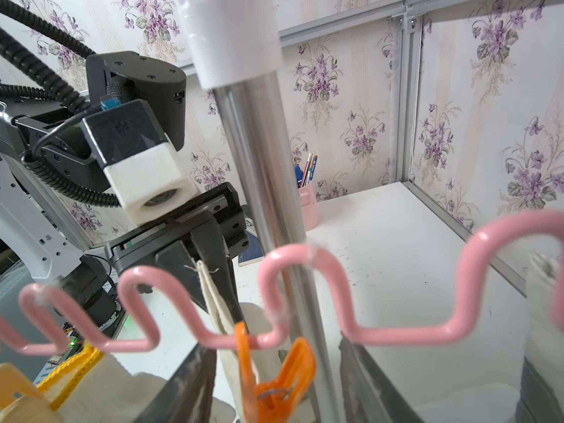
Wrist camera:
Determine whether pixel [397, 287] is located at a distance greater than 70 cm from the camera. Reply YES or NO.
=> NO.
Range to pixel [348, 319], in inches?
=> Close to 3.5 in.
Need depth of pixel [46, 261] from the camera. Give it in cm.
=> 39.5 cm.
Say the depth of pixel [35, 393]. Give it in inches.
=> I'd say 5.2 in.
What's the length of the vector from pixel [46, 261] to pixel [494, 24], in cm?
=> About 82.4 cm, straight-line.
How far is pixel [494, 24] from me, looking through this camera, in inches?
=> 15.2 in.
